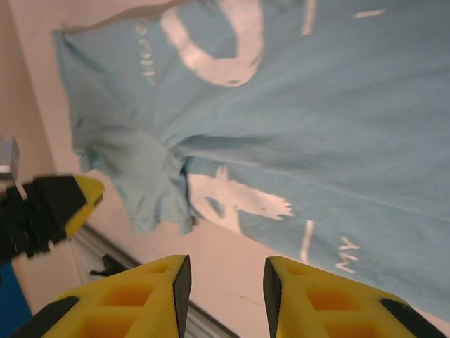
Left/right offset of the blue cloth seen at (314, 102) with respect to the end effector in cm? -> right 5.8cm
How far away does the blue cloth seen at (314, 102) sit from the point where this was shot in cm? -> 18.4cm
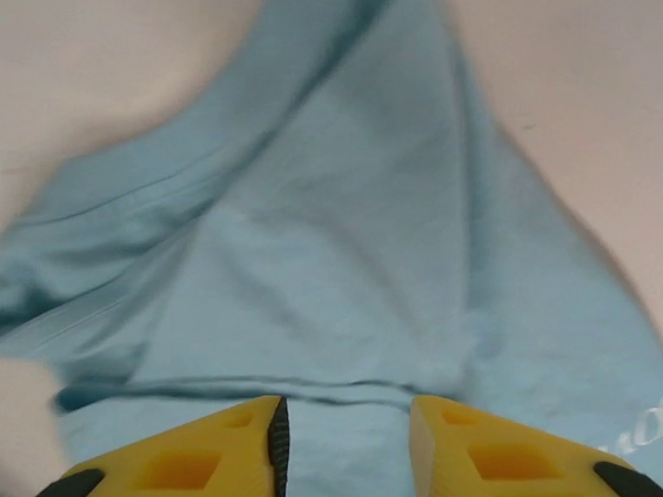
Left/right offset of the blue cloth seen at (330, 239) with respect to the end effector in cm? -> left 0.6cm
How far away does the blue cloth seen at (330, 239) sit from the point where this was shot in cm? -> 18.6cm
